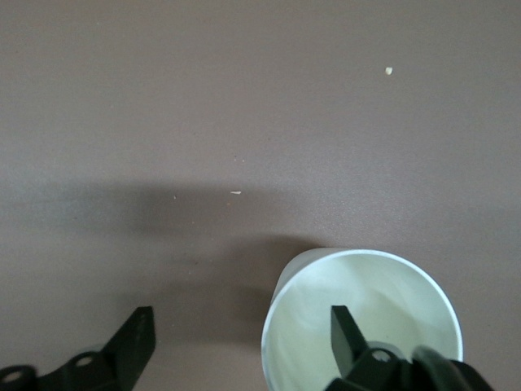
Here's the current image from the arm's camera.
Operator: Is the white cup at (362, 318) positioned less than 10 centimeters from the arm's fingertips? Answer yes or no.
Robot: yes
